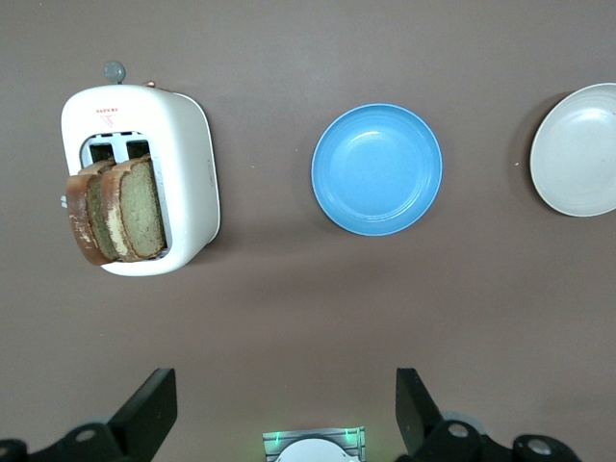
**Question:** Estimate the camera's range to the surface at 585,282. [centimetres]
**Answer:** 64.0 cm

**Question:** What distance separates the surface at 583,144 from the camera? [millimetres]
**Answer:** 572 mm

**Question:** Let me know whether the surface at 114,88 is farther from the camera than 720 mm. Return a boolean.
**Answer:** False

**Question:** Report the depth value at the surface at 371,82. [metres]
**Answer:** 0.553 m

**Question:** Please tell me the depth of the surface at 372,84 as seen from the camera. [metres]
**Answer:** 0.554 m

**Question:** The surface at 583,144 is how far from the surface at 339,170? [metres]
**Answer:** 0.380 m

